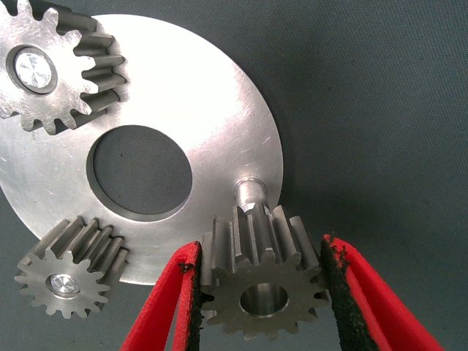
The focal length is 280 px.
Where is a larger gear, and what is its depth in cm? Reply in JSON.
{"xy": [262, 276], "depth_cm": 8.1}
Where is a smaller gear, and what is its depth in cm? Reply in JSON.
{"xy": [70, 270], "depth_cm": 12.2}
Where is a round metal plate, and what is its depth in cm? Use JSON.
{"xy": [186, 91], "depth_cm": 11.8}
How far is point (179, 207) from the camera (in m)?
0.145
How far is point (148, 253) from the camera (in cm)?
15.2
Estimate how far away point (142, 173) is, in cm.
13.9
